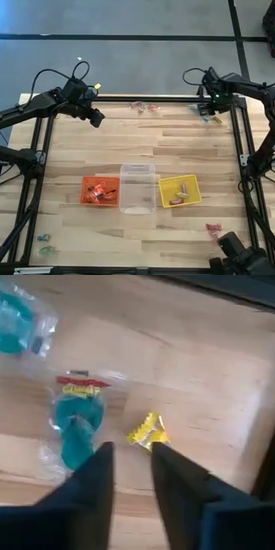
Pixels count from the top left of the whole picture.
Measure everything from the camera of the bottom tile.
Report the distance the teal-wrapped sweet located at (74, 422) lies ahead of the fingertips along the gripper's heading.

0.7 in.

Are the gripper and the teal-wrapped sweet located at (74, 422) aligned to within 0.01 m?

No.

